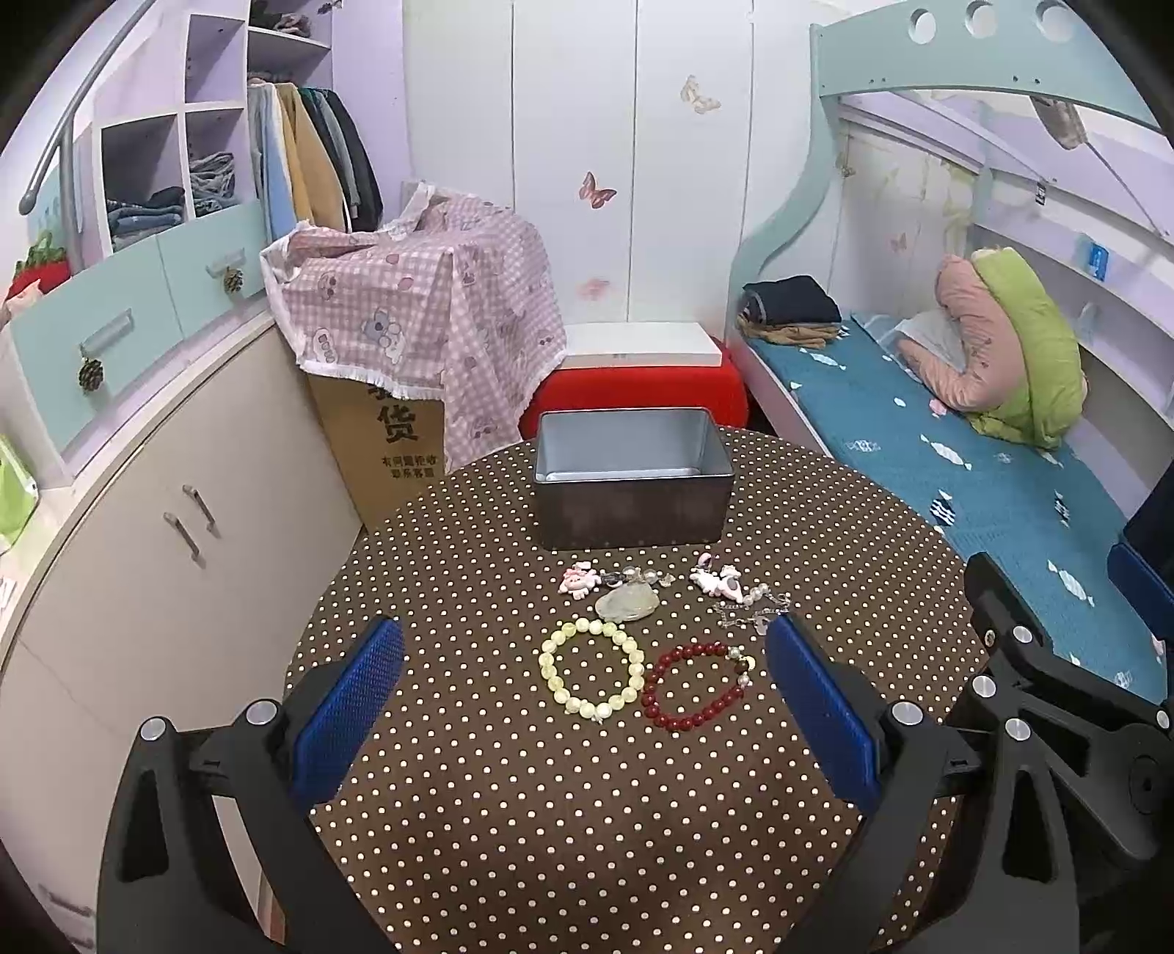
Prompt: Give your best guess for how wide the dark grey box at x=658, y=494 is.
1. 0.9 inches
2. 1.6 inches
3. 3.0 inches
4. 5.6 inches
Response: 4.

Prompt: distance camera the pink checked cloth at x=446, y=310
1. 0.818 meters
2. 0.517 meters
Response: 1.

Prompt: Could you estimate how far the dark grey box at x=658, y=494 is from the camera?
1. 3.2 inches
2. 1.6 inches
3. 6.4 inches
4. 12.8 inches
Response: 4.

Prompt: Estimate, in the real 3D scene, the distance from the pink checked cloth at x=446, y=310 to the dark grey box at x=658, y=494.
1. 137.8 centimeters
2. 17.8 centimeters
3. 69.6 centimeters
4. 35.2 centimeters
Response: 3.

